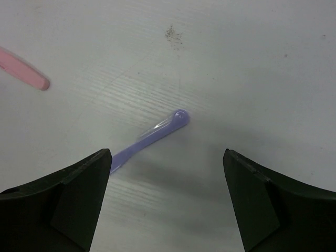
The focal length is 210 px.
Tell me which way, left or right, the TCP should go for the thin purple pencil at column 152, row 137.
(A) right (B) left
(B) left
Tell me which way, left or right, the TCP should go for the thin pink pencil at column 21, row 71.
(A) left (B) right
(A) left
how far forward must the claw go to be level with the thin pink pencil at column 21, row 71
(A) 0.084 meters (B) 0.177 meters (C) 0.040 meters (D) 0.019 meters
(A) 0.084 meters
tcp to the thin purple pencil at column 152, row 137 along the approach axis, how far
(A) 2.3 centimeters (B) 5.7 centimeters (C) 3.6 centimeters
(C) 3.6 centimeters
